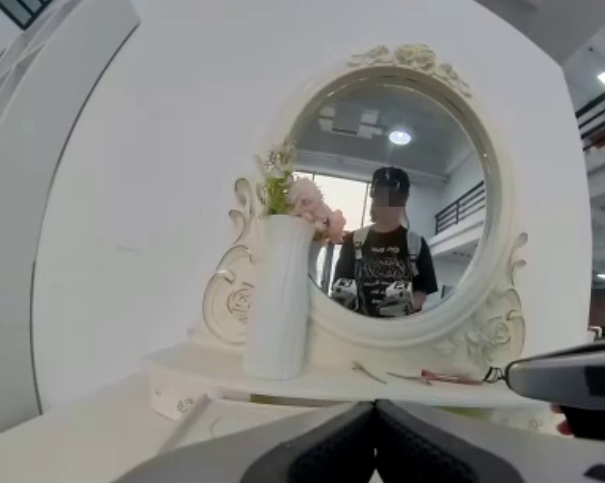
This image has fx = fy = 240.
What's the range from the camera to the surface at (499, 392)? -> 25.0 centimetres
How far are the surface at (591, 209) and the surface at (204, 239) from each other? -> 105.4 centimetres
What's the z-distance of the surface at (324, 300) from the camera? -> 40.7 centimetres
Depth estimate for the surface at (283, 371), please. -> 31.4 centimetres
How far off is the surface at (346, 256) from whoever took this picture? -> 47.6 centimetres
